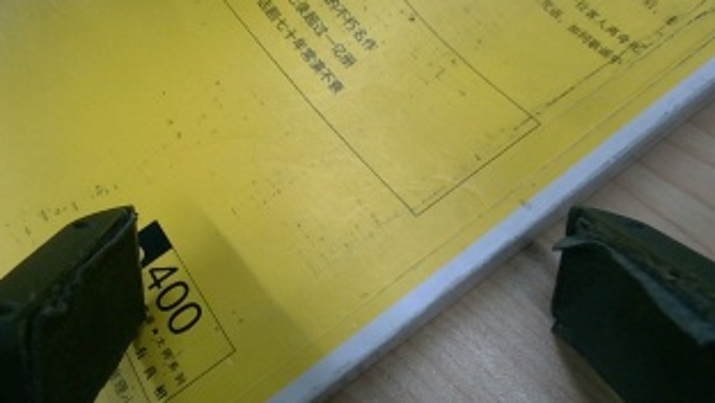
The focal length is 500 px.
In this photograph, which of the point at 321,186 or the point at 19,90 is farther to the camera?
the point at 19,90

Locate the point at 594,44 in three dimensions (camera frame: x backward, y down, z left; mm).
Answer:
(-123, -37, -55)

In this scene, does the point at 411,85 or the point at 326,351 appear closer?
the point at 326,351

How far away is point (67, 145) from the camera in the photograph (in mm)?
117

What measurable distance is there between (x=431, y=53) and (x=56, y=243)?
0.096 metres

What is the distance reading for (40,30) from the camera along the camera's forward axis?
5.52 inches

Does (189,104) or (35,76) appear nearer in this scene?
(189,104)

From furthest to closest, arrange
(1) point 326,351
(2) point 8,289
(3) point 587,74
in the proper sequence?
(3) point 587,74 → (1) point 326,351 → (2) point 8,289

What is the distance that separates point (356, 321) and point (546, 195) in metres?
0.048

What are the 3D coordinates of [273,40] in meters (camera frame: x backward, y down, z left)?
(-0.129, -0.042, 0.022)

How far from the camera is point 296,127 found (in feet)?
0.393

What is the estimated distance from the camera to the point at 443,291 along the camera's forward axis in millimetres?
103

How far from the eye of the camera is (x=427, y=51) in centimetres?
12.8

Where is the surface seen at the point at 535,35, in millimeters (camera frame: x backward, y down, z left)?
(-126, -41, -43)

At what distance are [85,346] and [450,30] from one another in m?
0.109

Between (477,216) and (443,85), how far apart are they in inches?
1.36

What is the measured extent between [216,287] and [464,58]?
0.265ft

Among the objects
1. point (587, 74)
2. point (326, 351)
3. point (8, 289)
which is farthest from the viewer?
point (587, 74)

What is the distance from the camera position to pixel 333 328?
10.1cm

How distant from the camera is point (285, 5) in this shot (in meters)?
0.132

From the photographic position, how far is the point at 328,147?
117 mm

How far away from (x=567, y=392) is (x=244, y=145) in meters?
0.082

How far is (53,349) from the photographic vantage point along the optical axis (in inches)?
2.30
